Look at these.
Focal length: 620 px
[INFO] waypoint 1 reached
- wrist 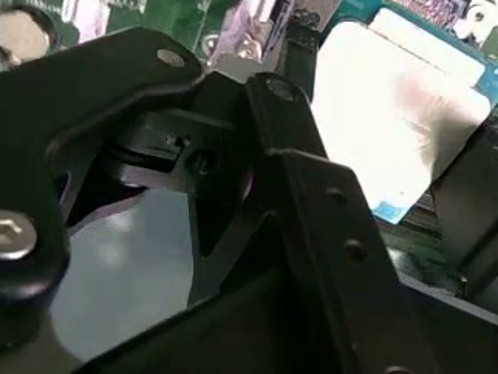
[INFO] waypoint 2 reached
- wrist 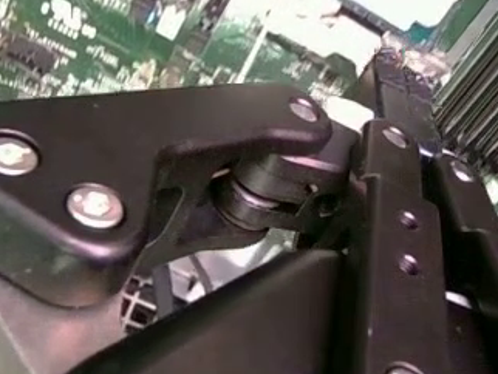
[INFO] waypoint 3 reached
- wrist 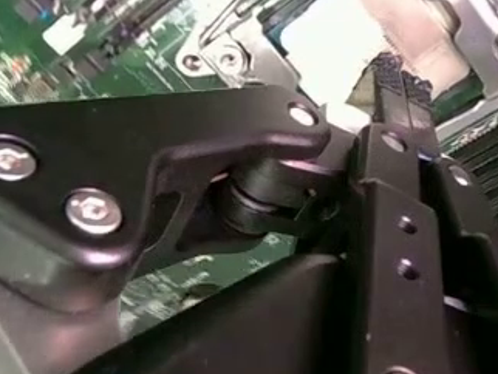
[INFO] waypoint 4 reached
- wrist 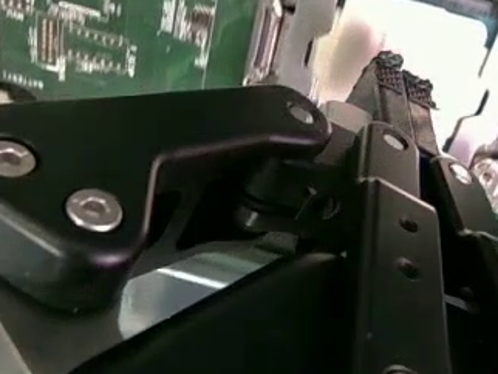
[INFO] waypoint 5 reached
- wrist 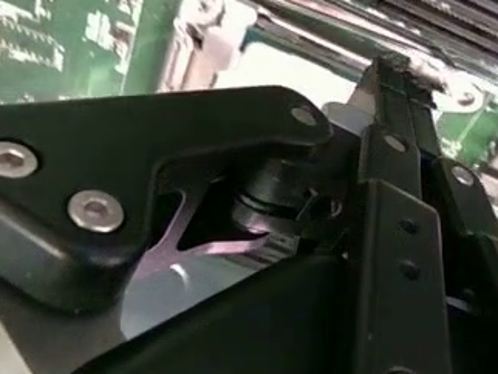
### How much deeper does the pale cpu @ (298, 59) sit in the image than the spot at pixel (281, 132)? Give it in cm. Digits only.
7.2

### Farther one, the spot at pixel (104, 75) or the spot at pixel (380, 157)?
spot at pixel (104, 75)

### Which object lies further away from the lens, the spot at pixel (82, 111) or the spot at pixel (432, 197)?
spot at pixel (432, 197)

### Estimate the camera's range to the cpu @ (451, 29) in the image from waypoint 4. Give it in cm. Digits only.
15.2

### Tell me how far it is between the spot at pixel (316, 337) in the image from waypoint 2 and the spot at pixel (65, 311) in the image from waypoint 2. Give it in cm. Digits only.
2.9

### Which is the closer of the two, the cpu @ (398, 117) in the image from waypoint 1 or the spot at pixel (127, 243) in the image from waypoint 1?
cpu @ (398, 117) in the image from waypoint 1

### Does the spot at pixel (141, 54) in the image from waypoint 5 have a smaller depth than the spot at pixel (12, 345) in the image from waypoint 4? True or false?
false

